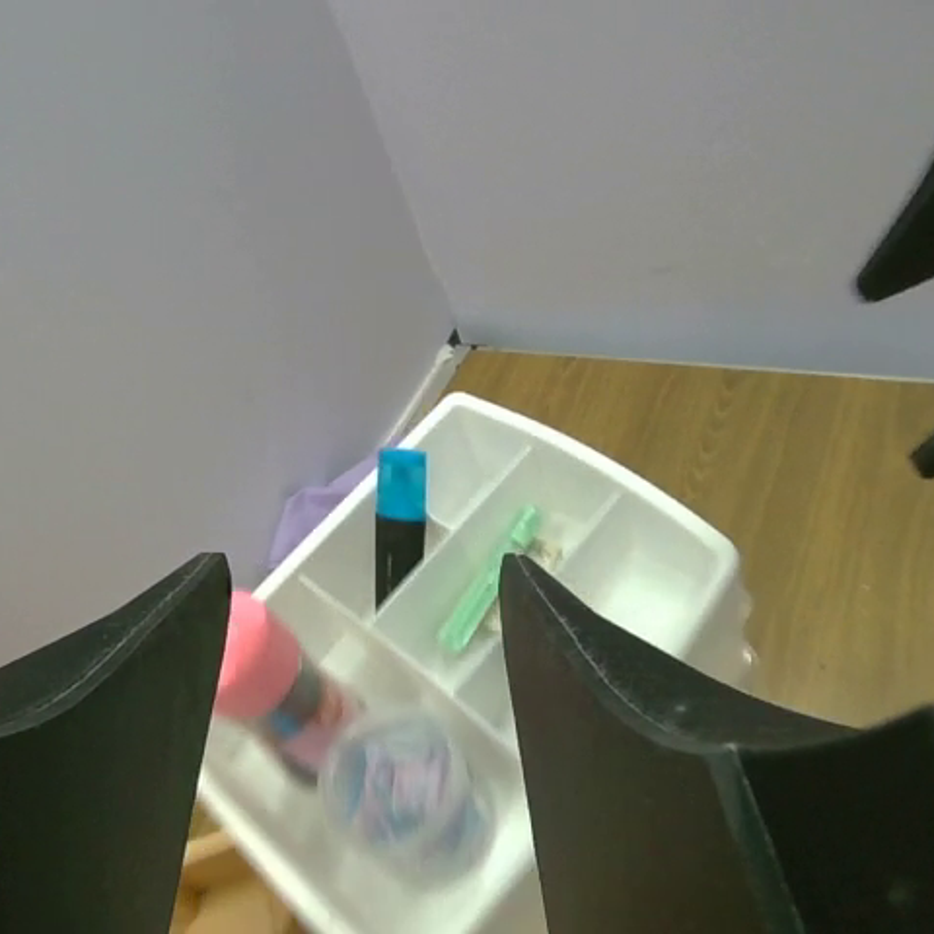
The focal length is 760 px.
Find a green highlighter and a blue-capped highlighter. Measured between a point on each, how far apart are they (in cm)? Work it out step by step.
Green highlighter: pixel (475, 604), depth ≈ 37.1 cm
Blue-capped highlighter: pixel (401, 467), depth ≈ 37.0 cm
Offset in the image plane ≈ 7.5 cm
Depth offset = 37.1 - 37.0 = 0.1 cm
Distance = sqrt(offset in the image plane^2 + depth offset^2) = sqrt(7.5^2 + 0.1^2) = 7.5 cm
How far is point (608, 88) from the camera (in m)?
0.619
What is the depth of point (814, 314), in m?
0.683
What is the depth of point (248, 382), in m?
0.672
